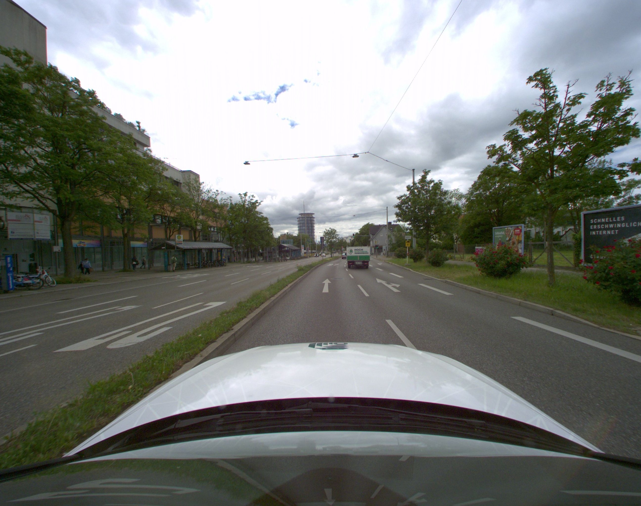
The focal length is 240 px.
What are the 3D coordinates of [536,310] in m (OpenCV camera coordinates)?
(5.26, 1.45, 5.98)

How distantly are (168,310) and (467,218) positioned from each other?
169 feet

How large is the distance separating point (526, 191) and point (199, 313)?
11378mm

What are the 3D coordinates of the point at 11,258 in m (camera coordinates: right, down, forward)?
(-15.56, 0.34, 11.90)

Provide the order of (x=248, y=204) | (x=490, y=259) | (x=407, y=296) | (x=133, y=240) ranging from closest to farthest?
(x=407, y=296) < (x=490, y=259) < (x=133, y=240) < (x=248, y=204)

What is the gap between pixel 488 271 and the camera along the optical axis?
10.9 meters

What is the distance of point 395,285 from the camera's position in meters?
10.9

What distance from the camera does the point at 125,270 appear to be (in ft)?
84.3

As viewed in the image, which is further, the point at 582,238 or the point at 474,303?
the point at 582,238

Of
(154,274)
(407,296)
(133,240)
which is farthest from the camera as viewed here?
(133,240)

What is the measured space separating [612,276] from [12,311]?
18271mm

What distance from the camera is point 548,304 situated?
5.99m

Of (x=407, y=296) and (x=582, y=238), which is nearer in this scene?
(x=407, y=296)

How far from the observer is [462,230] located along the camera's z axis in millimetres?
59580

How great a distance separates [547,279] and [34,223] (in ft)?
111

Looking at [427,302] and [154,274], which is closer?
[427,302]

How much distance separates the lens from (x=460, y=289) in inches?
367

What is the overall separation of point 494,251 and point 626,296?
16.6 ft

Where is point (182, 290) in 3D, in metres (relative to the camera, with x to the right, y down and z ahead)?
(-7.01, 1.91, 11.79)

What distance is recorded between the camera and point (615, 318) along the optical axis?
16.3 feet

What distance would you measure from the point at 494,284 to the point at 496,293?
1.80 metres

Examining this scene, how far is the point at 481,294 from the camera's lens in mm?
8316

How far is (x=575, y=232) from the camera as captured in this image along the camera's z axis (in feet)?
43.1
